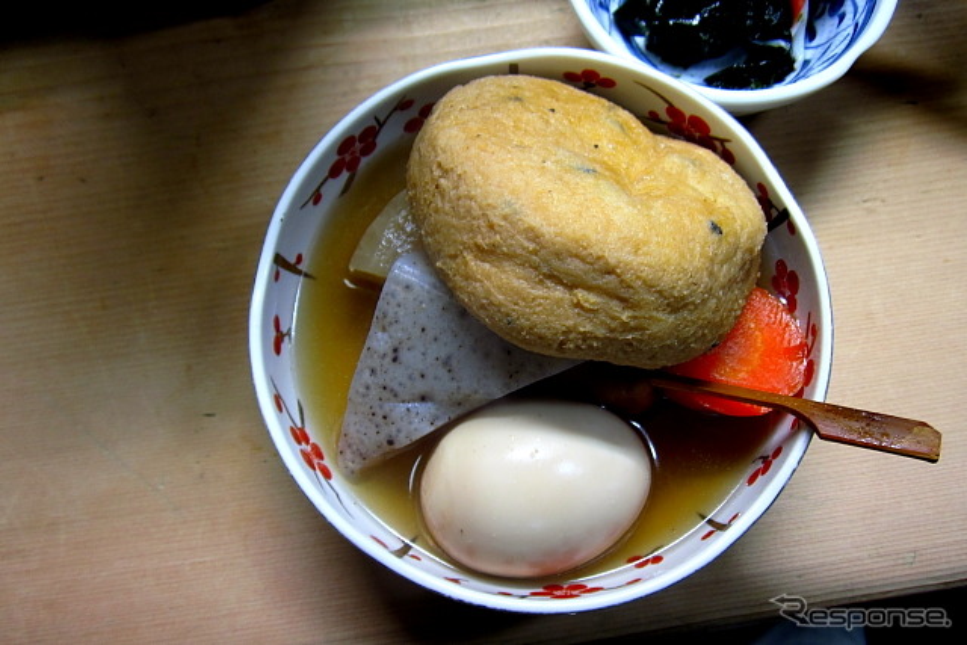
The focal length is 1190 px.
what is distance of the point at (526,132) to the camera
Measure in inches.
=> Around 10.8 inches.
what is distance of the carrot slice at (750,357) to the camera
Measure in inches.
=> Around 11.9 inches.
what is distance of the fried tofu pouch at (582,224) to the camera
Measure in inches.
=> Around 10.3 inches.
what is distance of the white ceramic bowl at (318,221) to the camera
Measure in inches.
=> Around 12.3 inches.
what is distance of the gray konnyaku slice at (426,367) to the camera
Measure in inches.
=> Around 12.0 inches.
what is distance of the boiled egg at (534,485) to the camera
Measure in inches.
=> Around 11.7 inches.
